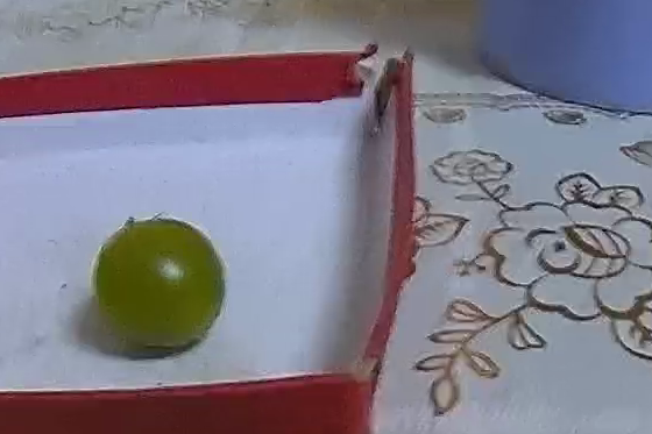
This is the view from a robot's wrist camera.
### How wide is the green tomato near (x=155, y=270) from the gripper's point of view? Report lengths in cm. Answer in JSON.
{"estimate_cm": 3.4}

